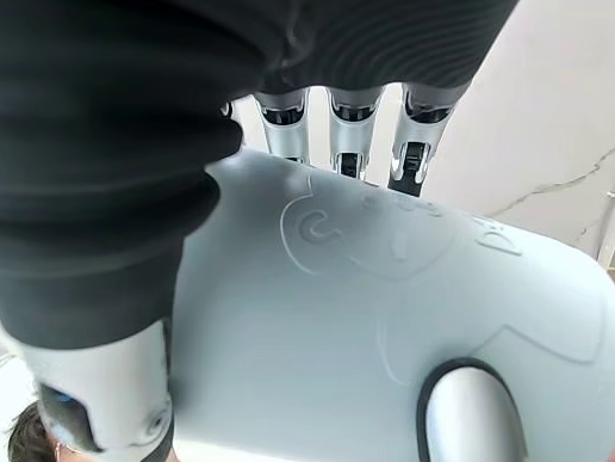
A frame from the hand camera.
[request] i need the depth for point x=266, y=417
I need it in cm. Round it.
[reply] The range from the camera to point x=266, y=417 is 9 cm.
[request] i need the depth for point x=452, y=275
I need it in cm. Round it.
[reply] The range from the camera to point x=452, y=275 is 10 cm.
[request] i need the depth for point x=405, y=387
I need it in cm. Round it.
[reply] The range from the camera to point x=405, y=387 is 9 cm.
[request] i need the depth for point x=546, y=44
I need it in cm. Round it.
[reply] The range from the camera to point x=546, y=44 is 54 cm.
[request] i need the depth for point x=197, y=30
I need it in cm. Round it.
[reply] The range from the camera to point x=197, y=30 is 5 cm.
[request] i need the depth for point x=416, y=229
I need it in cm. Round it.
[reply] The range from the camera to point x=416, y=229 is 10 cm.
